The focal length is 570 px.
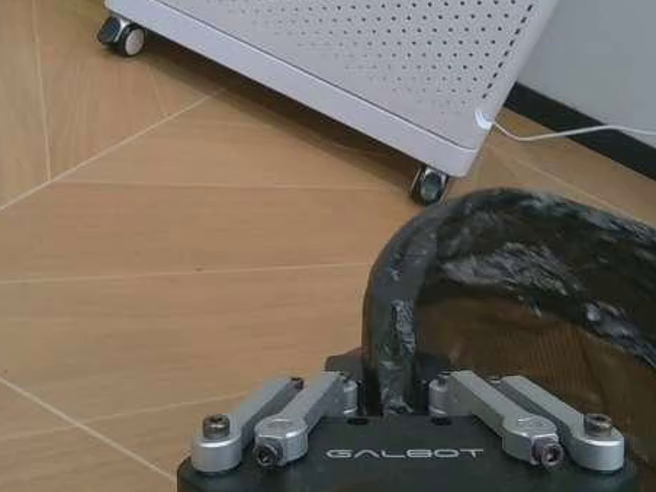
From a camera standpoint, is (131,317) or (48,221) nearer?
(131,317)

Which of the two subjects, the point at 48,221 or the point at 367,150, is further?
the point at 367,150

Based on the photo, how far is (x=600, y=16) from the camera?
40.55 inches

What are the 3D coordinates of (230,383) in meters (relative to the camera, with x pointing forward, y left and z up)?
(0.460, 0.077, -0.110)

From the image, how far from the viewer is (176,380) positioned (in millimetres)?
447

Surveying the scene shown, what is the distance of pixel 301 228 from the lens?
639mm

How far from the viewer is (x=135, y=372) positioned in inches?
17.37

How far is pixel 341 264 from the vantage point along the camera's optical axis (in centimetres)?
61.4

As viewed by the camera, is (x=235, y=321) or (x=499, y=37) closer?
(x=235, y=321)

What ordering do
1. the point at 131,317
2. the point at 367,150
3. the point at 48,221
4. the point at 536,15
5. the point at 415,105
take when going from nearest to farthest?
the point at 131,317 → the point at 48,221 → the point at 536,15 → the point at 415,105 → the point at 367,150

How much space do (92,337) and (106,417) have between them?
0.07 metres

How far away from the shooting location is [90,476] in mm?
374

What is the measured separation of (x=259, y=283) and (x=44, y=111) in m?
0.33

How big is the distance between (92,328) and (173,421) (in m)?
0.10

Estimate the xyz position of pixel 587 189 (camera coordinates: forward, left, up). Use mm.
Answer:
(992, -464, 101)

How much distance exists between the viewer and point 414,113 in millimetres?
705

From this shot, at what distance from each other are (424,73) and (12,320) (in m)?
0.50

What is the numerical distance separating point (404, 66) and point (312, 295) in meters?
0.31

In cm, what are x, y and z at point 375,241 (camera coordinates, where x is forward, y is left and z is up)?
(66.6, -5.6, 0.5)

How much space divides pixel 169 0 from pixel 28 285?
1.460 ft

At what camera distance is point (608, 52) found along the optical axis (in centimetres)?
105.5

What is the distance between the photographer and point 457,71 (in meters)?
0.66

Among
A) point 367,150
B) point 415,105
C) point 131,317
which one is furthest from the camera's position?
point 367,150
